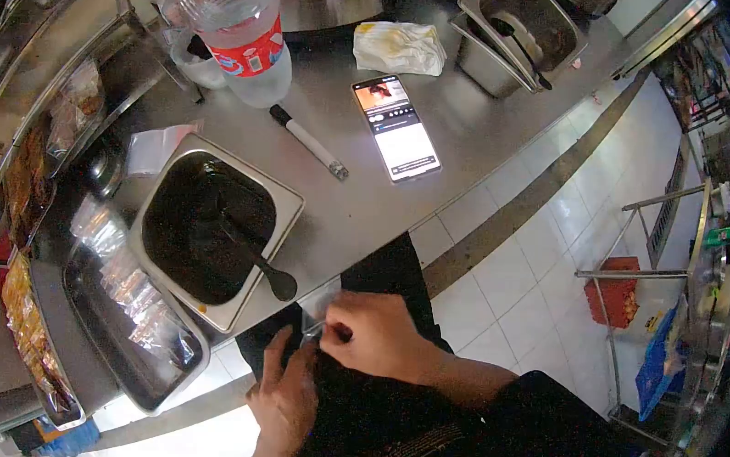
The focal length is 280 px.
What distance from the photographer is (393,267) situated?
0.55 metres

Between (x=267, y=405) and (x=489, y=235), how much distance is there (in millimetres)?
1249

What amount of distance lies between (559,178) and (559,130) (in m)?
0.34

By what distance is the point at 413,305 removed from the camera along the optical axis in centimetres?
54.4

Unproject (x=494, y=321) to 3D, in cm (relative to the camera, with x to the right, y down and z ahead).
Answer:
(64.1, 45.1, 123.3)

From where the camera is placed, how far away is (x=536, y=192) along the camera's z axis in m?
1.36

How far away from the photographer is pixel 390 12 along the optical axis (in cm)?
38.1

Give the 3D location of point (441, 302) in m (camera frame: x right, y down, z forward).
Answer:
(0.334, 0.320, 1.175)

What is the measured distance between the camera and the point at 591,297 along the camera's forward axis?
1.34m

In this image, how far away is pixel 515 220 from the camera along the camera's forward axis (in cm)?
131.1

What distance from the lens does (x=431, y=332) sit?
1.697 feet

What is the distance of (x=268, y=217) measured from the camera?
0.857 feet

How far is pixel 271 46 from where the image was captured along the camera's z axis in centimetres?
22.8

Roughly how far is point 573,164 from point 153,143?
2052 millimetres

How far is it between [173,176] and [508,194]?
1.41 metres

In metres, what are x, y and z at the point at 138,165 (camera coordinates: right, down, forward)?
(-0.359, -0.100, 0.336)

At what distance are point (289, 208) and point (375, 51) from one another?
28.7cm
